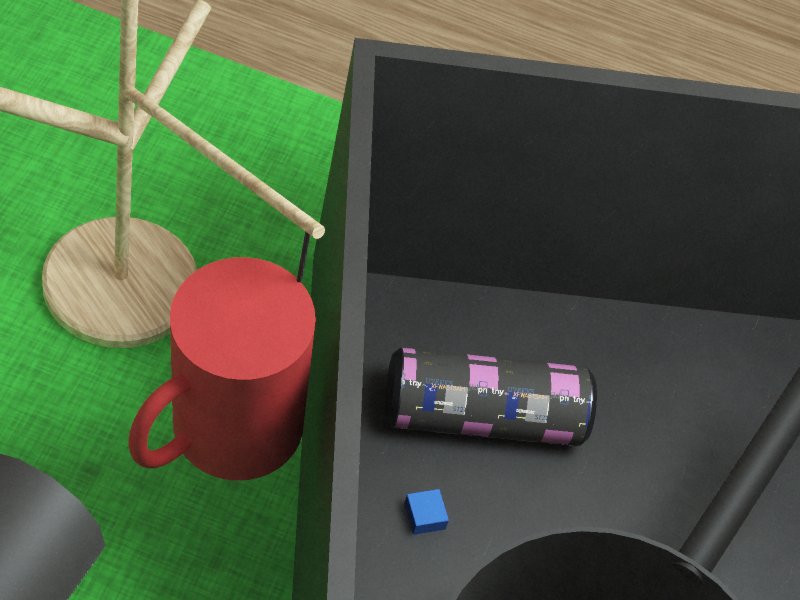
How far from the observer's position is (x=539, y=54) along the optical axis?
7.754ft

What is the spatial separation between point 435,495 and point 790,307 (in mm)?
317

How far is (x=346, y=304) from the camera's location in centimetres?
87.6

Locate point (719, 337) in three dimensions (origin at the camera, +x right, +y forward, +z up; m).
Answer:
(0.230, 1.179, -0.027)

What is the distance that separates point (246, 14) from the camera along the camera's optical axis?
2318 millimetres

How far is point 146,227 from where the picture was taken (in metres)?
1.142

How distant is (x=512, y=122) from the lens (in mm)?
1032

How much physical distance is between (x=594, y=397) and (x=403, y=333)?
0.147m

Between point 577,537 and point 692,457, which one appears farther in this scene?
point 692,457

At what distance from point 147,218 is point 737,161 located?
413 millimetres

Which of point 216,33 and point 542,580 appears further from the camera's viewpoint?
point 216,33

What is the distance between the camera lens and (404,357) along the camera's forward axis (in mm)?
1063

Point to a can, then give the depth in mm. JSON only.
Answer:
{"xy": [490, 397], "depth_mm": 1059}

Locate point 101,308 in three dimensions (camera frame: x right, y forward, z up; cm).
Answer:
(-20.0, 109.7, -0.6)

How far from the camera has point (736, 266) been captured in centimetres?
114.9

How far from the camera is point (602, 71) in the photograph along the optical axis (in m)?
1.009

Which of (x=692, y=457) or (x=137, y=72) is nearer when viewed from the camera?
(x=692, y=457)

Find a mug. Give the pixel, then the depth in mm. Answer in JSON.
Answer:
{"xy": [233, 371], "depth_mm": 841}

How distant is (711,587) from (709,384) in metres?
0.245
